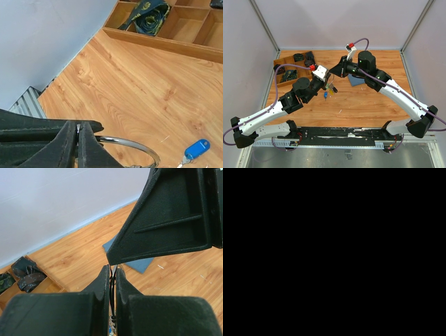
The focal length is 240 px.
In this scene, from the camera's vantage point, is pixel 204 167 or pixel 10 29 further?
pixel 10 29

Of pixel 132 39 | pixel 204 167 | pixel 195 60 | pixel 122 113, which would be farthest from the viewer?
pixel 132 39

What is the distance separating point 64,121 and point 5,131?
0.038m

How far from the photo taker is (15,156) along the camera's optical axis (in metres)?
0.138

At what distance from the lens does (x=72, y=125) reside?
0.132 meters

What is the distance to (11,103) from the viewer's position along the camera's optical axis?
2.594 ft

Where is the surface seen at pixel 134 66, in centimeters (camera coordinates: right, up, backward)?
(5.6, 4.2, -60.5)

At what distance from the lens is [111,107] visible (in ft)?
1.925

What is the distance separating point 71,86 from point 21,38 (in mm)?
203

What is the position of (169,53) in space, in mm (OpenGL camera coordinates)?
(132, 69, -569)

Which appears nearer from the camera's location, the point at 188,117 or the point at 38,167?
the point at 38,167

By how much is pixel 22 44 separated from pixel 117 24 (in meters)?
0.288

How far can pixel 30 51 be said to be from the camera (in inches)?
28.39

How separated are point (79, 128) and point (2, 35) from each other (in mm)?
613

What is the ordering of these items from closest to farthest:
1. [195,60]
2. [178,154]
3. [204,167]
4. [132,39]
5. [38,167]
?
[38,167]
[204,167]
[178,154]
[195,60]
[132,39]

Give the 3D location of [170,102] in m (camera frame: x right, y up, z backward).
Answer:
(0.125, -0.039, -0.515)

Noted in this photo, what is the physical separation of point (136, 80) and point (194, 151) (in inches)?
8.38

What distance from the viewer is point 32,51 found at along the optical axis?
0.725 m

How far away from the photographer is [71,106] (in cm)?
65.9

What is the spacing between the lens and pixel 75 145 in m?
0.104

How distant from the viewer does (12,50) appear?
2.251 ft

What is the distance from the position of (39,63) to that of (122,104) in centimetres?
34.2

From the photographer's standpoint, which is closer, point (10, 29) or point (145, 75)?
point (145, 75)
